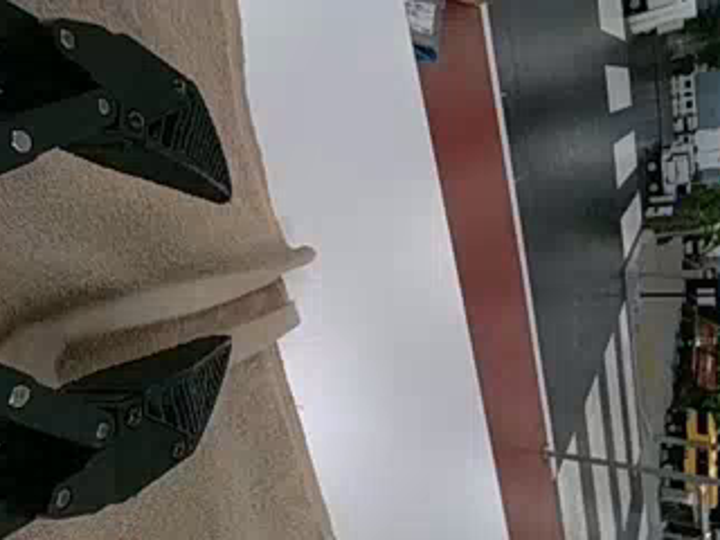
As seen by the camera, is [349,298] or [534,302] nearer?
[349,298]

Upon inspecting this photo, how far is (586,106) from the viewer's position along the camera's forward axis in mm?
4701

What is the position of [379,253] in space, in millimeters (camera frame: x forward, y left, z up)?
(404, -17, 14)

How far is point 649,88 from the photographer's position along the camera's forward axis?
8.685 metres

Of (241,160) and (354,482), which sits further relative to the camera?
(354,482)

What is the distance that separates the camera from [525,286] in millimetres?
3144

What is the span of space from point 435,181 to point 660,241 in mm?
8866

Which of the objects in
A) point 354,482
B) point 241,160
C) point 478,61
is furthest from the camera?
point 478,61

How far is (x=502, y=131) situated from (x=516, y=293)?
1015mm

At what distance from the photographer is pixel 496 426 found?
2827 mm

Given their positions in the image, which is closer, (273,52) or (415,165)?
(273,52)

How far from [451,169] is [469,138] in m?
0.294

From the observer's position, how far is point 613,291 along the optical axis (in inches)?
208.02

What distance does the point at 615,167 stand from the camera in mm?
5777

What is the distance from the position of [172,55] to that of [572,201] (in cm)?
432.7

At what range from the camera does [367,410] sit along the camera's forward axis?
0.384 m

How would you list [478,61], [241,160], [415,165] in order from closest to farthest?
1. [241,160]
2. [415,165]
3. [478,61]

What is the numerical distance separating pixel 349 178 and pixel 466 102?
7.864 feet

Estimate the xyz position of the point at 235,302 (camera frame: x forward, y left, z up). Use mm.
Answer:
(284, 70, -18)

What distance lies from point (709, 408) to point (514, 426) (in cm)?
786.4

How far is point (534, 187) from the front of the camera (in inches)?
131.19

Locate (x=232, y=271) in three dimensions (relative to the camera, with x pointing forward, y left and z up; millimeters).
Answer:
(280, 70, -1)

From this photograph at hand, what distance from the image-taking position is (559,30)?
157.78 inches
